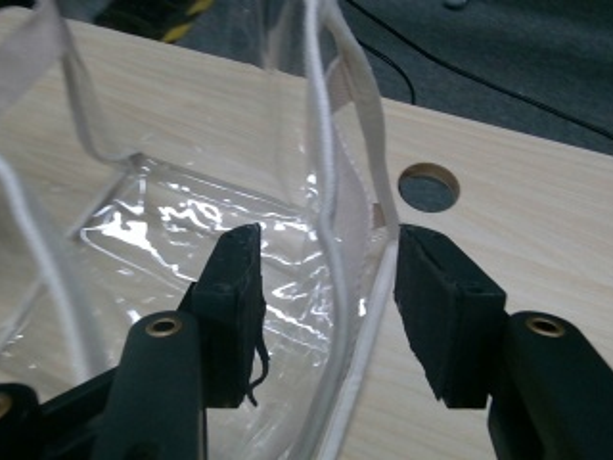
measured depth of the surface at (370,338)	11.2 in
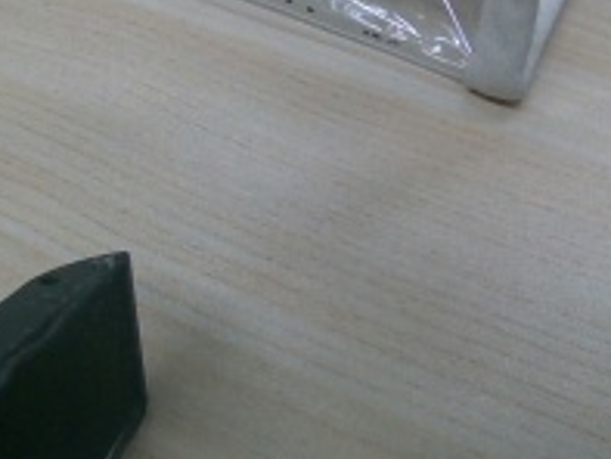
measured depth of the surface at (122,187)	4.6 in
